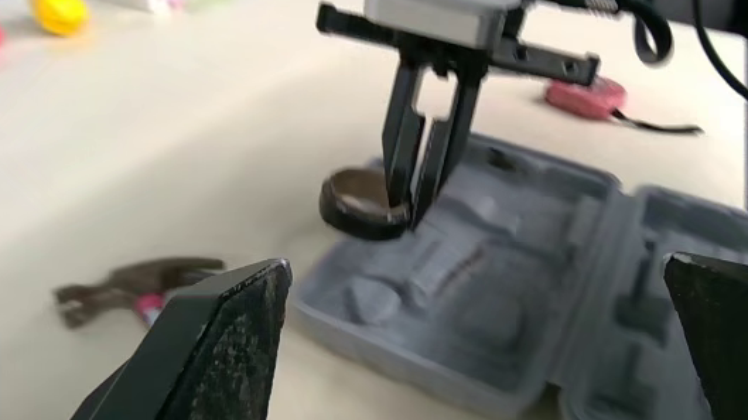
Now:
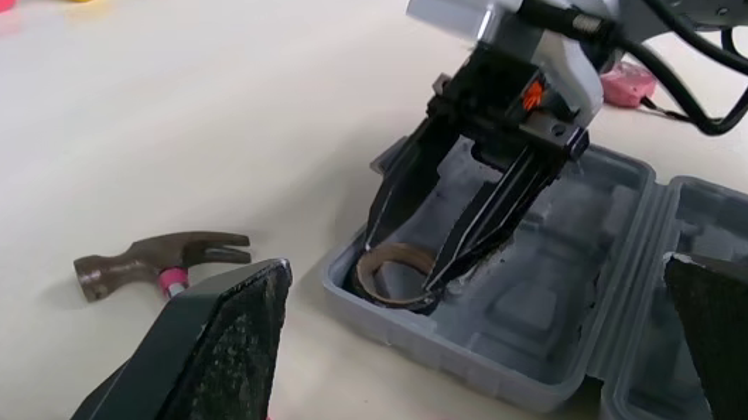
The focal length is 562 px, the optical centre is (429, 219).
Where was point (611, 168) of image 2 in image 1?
[578, 181]
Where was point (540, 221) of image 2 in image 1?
[509, 234]
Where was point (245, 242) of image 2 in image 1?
[220, 266]
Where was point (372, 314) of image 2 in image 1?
[343, 332]
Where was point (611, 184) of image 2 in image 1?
[577, 196]
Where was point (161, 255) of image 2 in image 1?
[139, 281]
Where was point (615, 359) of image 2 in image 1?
[574, 366]
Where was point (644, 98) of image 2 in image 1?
[613, 109]
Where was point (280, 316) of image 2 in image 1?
on the gripper
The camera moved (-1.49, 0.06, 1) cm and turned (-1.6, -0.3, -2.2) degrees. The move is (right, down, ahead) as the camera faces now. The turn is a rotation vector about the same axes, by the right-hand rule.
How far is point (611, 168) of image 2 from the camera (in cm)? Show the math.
Same point in image 1: (578, 181)
Lens distortion: small
Corrected for the turn = (578, 181) rotated by (1.6, 0.3, 2.2) degrees = (583, 171)
Parallax in x = 583 - 611 = -28 px
Pixels from centre = 583 - 429 = 154 px
Depth = (focal length · move right - pixels from centre · move ahead) / parallax = (562 · (-1.49) - 154 · 1) / (-28) = (-837.38 - 154) / (-28) = -991.38 / (-28) = 35.4 cm
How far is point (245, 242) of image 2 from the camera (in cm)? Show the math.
Same point in image 1: (220, 266)
Lens distortion: small
Corrected for the turn = (220, 266) rotated by (1.6, 0.3, 2.2) degrees = (222, 242)
Parallax in x = 222 - 245 = -23 px
Pixels from centre = 222 - 429 = -207 px
Depth = (focal length · move right - pixels from centre · move ahead) / parallax = (562 · (-1.49) - (-207) · 1) / (-23) = (-837.38 - (-207)) / (-23) = -630.38 / (-23) = 27.4 cm
